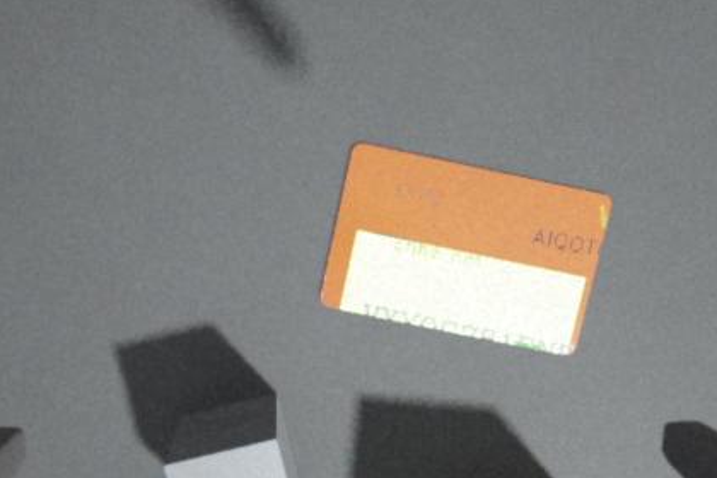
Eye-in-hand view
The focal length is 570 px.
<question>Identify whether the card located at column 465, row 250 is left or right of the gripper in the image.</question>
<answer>Right.</answer>
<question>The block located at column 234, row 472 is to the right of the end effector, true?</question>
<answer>No.</answer>
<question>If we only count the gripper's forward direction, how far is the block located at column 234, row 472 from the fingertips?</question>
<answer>About 6 cm.</answer>
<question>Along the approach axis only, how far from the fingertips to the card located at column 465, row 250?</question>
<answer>About 9 cm.</answer>
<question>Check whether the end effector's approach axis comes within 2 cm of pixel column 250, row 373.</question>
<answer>No.</answer>
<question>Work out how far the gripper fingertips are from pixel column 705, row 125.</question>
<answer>About 17 cm.</answer>
